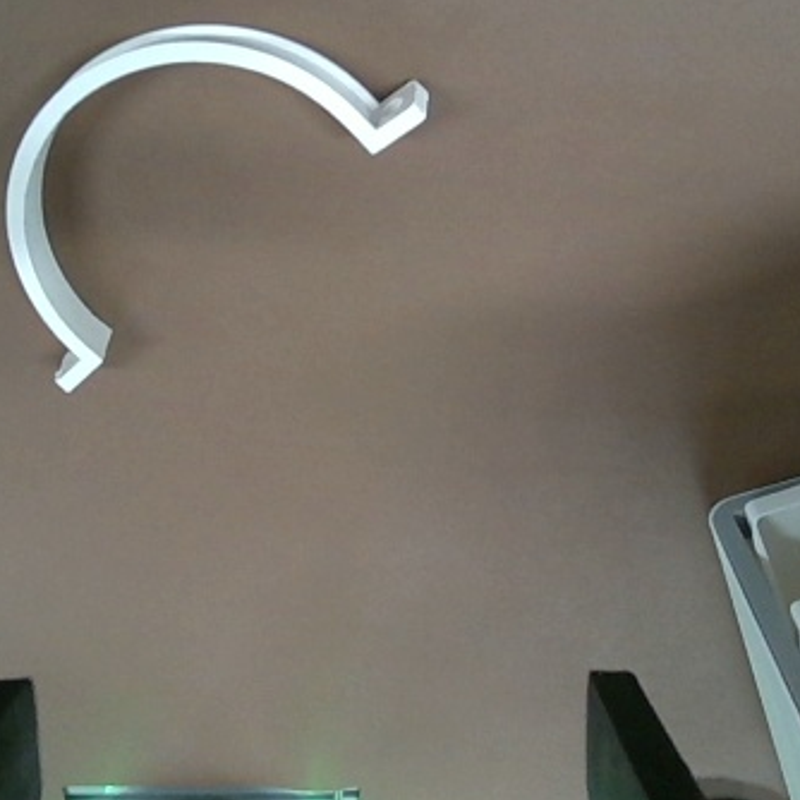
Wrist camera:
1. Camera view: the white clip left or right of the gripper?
left
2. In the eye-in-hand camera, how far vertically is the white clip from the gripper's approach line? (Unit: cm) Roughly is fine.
up by 15 centimetres
